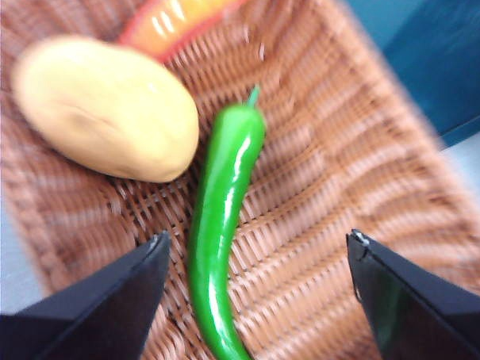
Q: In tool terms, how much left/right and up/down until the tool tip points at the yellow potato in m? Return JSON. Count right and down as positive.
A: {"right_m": -0.077, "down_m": -0.037}
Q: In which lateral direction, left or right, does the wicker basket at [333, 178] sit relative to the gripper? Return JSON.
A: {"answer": "right"}
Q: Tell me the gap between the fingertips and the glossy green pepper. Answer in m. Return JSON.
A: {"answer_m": 0.078}
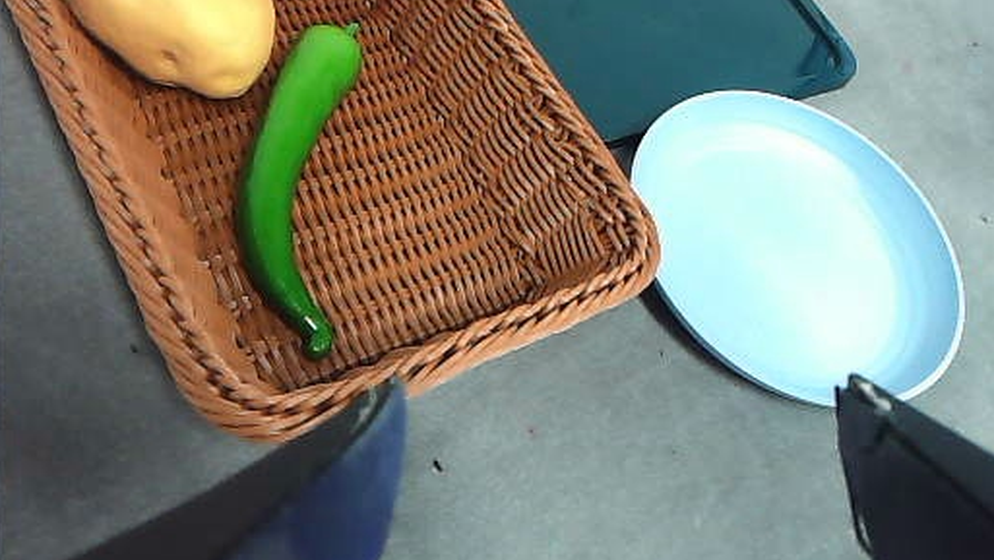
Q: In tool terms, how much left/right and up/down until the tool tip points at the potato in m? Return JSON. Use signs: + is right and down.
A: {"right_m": -0.183, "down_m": -0.034}
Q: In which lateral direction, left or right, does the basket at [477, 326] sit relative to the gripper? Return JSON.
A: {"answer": "left"}
